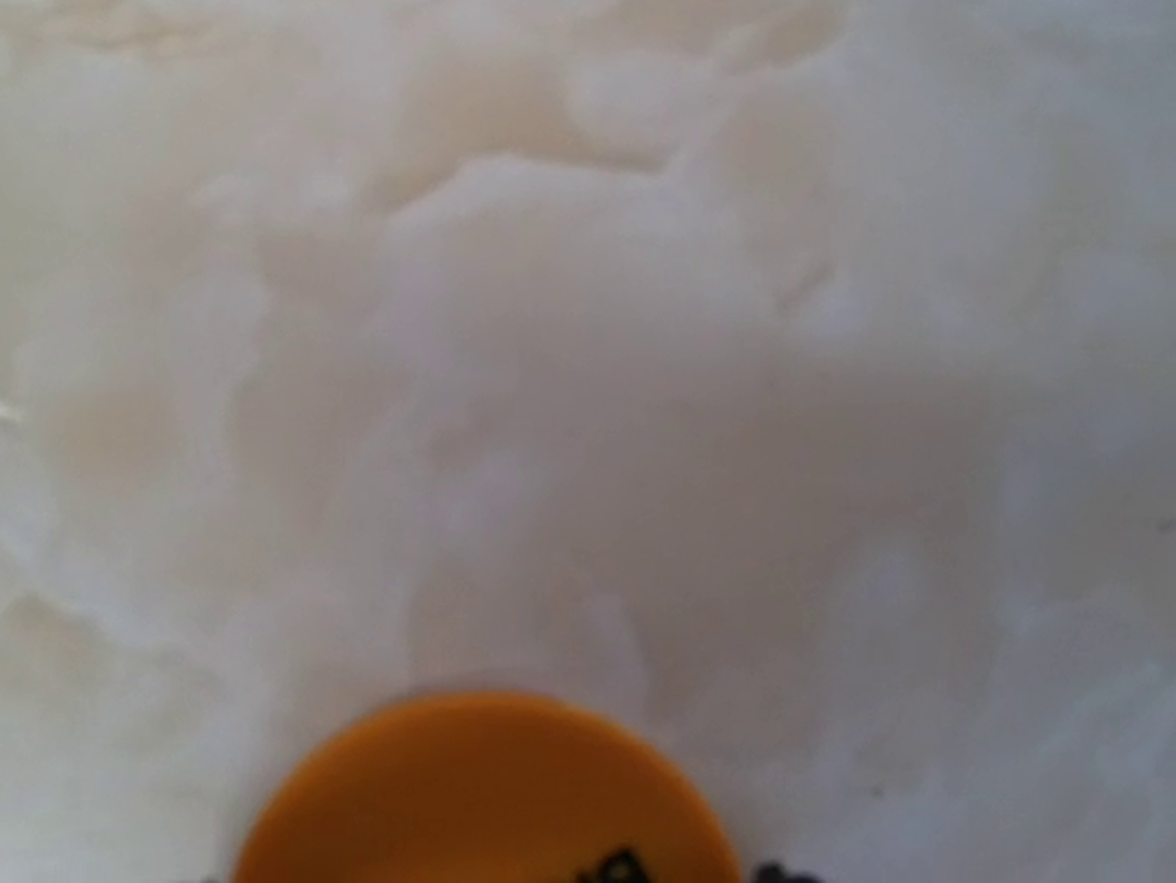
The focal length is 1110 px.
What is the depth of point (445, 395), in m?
0.102
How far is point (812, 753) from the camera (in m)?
0.098
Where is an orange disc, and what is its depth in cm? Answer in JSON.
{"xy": [497, 786], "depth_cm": 9.6}
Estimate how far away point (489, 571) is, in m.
0.100
